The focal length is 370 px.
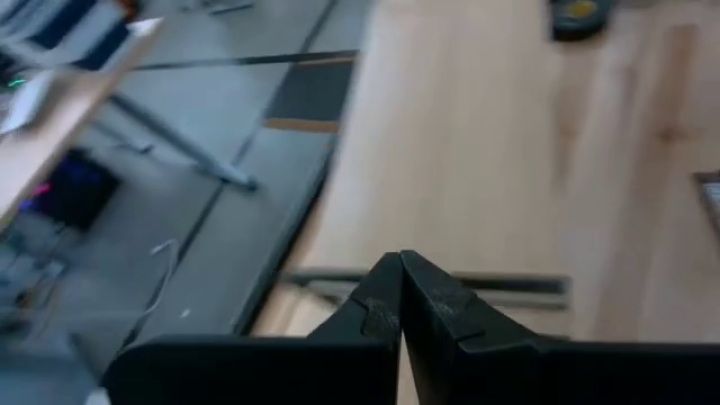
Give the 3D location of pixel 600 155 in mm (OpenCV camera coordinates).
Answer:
(262, -55, 399)

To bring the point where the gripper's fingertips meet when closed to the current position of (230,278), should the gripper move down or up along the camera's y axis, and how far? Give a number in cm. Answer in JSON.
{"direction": "down", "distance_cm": 32.7}

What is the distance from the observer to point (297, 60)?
7.887 ft

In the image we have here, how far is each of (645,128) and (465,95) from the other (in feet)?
0.72

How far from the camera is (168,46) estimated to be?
3.71 m

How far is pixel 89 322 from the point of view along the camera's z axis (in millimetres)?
2078

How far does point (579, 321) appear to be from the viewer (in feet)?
1.10

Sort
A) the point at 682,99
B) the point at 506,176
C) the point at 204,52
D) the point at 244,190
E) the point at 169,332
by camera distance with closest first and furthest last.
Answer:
the point at 506,176 < the point at 682,99 < the point at 169,332 < the point at 244,190 < the point at 204,52

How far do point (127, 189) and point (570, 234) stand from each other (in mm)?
2996

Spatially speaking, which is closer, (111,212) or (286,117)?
(286,117)

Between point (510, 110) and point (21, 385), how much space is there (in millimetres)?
2822

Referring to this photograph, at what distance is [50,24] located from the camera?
1.19m

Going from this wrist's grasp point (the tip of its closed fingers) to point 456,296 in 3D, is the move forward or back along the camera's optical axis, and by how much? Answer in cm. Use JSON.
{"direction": "back", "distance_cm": 3.5}

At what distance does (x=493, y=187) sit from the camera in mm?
277

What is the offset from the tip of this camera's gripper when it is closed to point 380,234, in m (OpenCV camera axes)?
(0.005, 0.005, 0.195)

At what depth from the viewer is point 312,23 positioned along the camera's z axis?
2574 millimetres

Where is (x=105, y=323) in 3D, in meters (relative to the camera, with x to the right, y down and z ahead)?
(-1.431, 0.655, 2.007)

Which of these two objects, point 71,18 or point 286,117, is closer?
point 71,18

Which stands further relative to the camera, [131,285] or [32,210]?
[32,210]

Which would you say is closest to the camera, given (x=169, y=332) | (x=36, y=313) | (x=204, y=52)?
(x=169, y=332)

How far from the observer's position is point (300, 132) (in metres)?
2.01

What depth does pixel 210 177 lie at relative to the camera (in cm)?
221.9

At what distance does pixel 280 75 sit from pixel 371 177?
229.7cm

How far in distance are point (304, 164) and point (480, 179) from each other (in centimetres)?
163.8

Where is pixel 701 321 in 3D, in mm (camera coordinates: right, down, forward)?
(279, 95, 297)

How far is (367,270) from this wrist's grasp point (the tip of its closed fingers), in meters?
0.19

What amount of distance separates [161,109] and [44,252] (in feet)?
4.57
